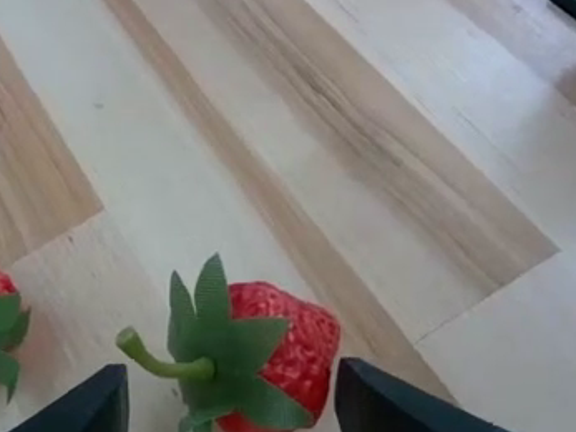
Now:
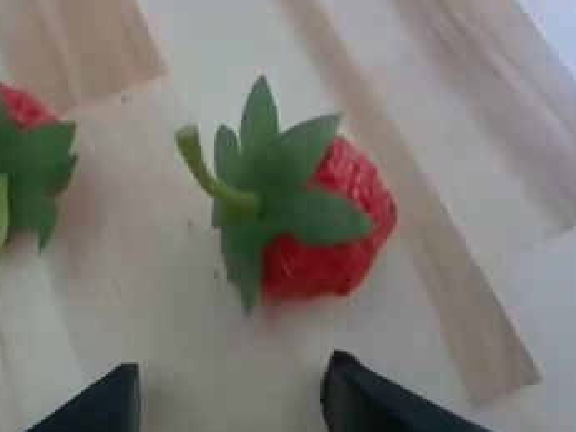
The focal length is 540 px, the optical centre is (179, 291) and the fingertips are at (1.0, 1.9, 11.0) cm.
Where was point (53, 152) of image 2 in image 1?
[6, 314]
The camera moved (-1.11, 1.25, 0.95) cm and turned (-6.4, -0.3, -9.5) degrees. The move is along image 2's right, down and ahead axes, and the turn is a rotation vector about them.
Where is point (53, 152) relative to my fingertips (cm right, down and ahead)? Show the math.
Match in image 1: (6, 314)
Lens distortion: small
With the camera's turn undone = (6, 314) rotated by (6.4, 0.3, 9.5) degrees = (12, 225)
Parallax in y = 225 - 152 = 73 px
Pixels from centre = 225 - 291 = -66 px
Depth = (focal length · move down - pixels from centre · move ahead) / parallax = (540 · 1.25 - (-66) · 0.95) / 73 = (675 - (-62.7)) / 73 = 737.7 / 73 = 10.1 cm
Right of the camera = (x - centre x) · depth / focal length = (53 - 179) · 10.1 / 540 = -2.4 cm
Down from the camera = (y - centre y) · depth / focal length = (152 - 291) · 10.1 / 540 = -2.6 cm
From the fingertips = (right, down, depth) - fingertips = (-2.4, -2.6, 10.1) - (1.0, 1.9, 11.0) = (-3.4, -4.5, -0.9) cm
Between the fingers? no
